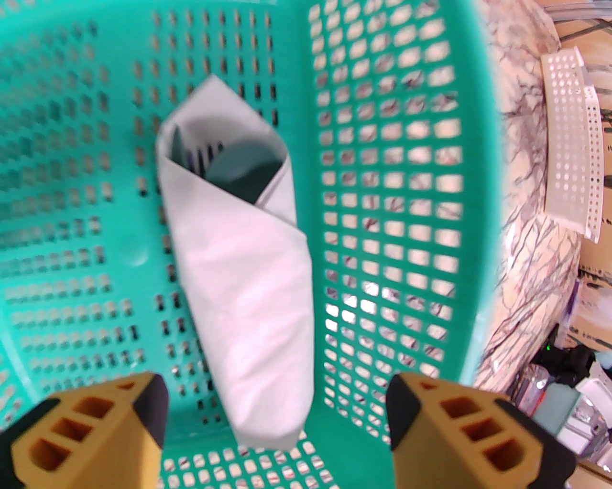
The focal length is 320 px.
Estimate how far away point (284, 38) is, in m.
0.15
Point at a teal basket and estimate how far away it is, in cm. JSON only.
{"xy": [397, 143], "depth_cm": 12.1}
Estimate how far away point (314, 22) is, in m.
0.14
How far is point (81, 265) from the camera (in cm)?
13.8
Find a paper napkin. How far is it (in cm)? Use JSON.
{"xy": [239, 287], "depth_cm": 14.6}
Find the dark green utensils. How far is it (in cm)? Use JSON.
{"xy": [241, 167], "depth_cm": 14.7}
